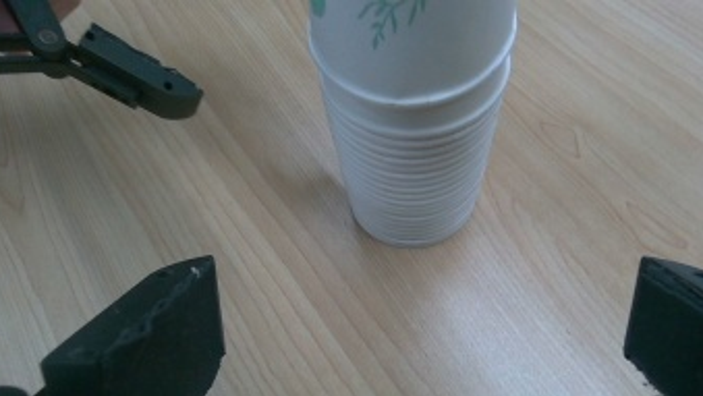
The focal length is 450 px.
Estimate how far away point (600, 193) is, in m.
0.251
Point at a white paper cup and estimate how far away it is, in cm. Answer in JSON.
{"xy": [411, 83], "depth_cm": 13.6}
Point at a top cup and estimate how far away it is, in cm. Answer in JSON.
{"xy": [407, 52], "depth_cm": 12.6}
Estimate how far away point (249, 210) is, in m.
0.261
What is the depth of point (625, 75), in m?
0.283
